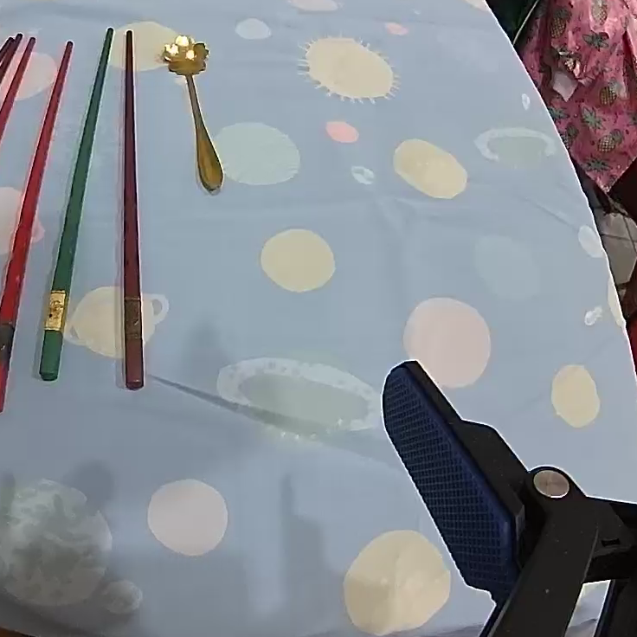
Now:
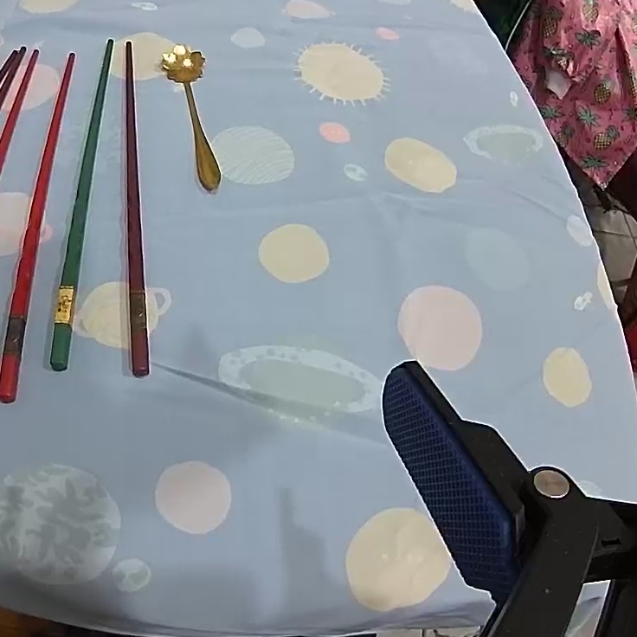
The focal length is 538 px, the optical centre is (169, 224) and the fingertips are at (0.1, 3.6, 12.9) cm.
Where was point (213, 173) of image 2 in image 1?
[215, 172]
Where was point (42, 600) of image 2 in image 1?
[30, 618]
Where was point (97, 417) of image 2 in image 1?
[88, 430]
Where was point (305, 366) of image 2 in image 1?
[306, 381]
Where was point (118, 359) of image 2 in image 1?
[111, 370]
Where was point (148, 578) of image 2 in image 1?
[139, 600]
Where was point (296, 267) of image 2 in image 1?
[300, 275]
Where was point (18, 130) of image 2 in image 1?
[11, 122]
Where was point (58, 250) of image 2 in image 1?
[50, 252]
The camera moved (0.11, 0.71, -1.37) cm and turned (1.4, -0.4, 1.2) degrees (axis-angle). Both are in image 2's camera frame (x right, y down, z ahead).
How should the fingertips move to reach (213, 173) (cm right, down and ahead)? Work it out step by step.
In image 1: (215, 172)
Lens distortion: small
Corrected for the turn = (215, 172) rotated by (-1.4, 0.4, -1.2) degrees = (218, 184)
Shift in y = 184 - 173 = 11 px
Pixels from centre = 184 - 224 = -40 px
Depth = (focal length * move down - pixels from centre * move ahead) / shift = (538 * 0.71 - (-40) * (-1.37)) / 11 = (381.98 - 54.8) / 11 = 327.18 / 11 = 29.7 cm
Right of the camera = (x - centre x) * depth / focal length = (213 - 169) * 29.7 / 538 = 2.4 cm
Down from the camera = (y - centre y) * depth / focal length = (173 - 224) * 29.7 / 538 = -2.8 cm
From the fingertips = (right, down, depth) - fingertips = (2.4, -2.8, 29.7) - (0.1, 3.6, 12.9) = (2.3, -6.4, 16.8) cm
Between the fingers? no
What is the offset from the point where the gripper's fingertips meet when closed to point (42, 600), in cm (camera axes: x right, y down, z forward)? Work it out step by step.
In image 1: (30, 618)
Lens distortion: too large to triangulate
Estimated depth: about 16.6 cm
Right of the camera: about -4.9 cm
Down from the camera: about 14.5 cm
From the fingertips = (right, down, depth) - fingertips = (-4.9, 14.5, 16.6) - (0.1, 3.6, 12.9) = (-5.0, 10.9, 3.7) cm
Between the fingers? no
